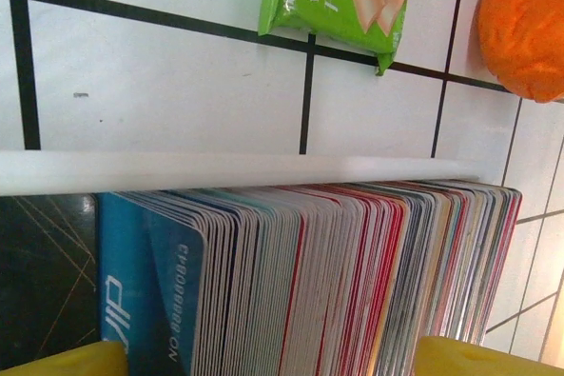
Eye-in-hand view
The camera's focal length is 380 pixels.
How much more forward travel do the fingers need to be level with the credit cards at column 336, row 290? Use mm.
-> 16mm
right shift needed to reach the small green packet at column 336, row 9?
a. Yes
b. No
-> a
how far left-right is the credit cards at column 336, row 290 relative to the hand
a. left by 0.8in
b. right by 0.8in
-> b
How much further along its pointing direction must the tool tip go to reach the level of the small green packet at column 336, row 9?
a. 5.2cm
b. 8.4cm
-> b
